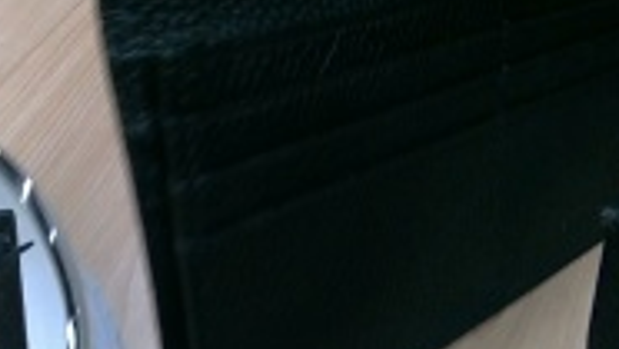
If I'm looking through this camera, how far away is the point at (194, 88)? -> 0.113 m
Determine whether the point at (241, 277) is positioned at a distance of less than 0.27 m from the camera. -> Yes
